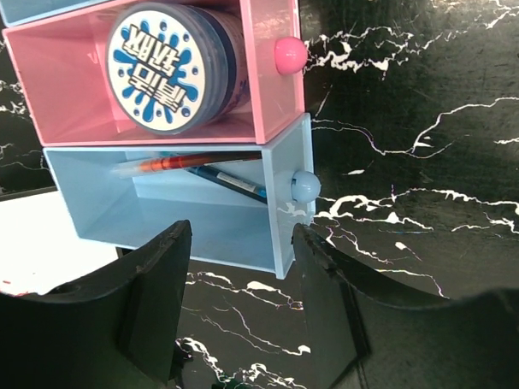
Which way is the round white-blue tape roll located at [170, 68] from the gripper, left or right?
left
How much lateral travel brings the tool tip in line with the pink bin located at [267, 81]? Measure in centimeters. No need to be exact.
1 cm right
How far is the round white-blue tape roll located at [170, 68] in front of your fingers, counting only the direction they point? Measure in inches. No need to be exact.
approx. 3 in
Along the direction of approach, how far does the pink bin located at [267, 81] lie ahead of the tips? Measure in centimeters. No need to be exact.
approx. 6 cm
